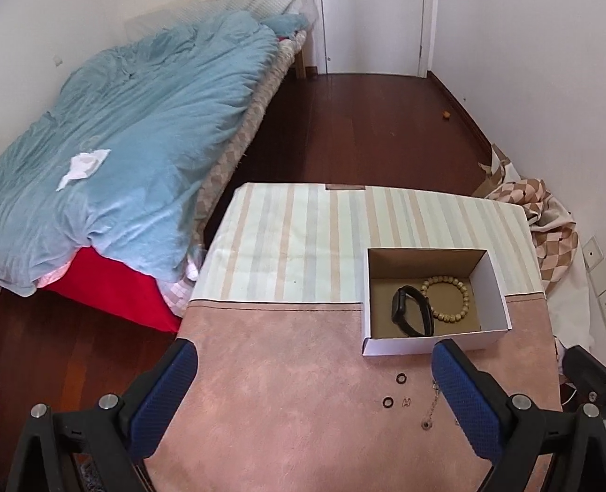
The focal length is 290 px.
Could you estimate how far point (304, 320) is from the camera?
0.378m

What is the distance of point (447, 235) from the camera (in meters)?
0.442

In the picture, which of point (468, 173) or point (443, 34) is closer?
point (468, 173)

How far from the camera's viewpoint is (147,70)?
3.886 feet

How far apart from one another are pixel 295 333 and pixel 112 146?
1.533 ft

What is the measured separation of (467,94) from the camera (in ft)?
4.583

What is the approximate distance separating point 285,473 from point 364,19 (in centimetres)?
252.5

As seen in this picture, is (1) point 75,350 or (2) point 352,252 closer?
(2) point 352,252

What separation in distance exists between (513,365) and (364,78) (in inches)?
90.55

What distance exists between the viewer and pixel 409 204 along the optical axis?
0.492 meters

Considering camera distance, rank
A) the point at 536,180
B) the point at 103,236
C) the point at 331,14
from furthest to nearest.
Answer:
the point at 331,14, the point at 536,180, the point at 103,236

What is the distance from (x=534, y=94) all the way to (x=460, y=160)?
1.848 feet

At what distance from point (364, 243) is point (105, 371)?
953 millimetres

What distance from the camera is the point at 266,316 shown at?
0.386 meters

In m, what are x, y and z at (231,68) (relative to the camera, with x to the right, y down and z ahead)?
(-0.223, -0.545, 0.740)

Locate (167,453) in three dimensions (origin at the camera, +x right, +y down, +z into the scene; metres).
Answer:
(-0.179, 0.266, 0.269)

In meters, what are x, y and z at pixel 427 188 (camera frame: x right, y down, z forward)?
(0.540, -0.255, 1.161)

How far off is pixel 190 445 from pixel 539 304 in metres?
0.550

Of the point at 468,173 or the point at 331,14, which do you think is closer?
the point at 468,173

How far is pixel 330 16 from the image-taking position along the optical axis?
1.690 m

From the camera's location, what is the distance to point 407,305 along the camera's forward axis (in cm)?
37.2

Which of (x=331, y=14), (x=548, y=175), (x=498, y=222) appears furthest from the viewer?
(x=331, y=14)

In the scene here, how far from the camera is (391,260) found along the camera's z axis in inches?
14.50
